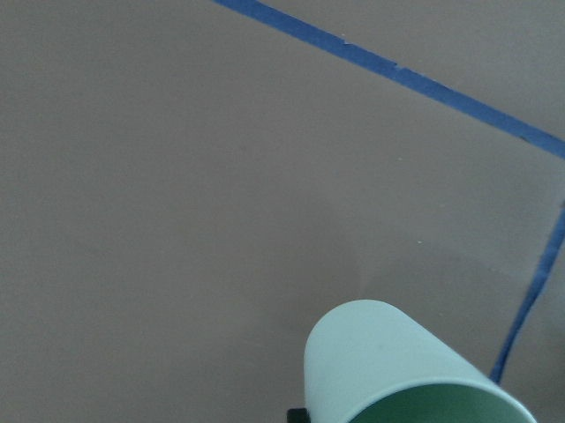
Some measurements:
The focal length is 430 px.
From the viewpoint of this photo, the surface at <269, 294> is 26.2 cm away.
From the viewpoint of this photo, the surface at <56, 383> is 25.5 cm away.
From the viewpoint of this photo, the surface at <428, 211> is 26.5 cm away.
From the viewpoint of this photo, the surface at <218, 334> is 25.8 cm away.
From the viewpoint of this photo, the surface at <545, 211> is 27.3 cm away.
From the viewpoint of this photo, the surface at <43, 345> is 25.3 cm away.
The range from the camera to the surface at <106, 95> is 24.6 cm.
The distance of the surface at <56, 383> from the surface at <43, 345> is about 2.5 cm.
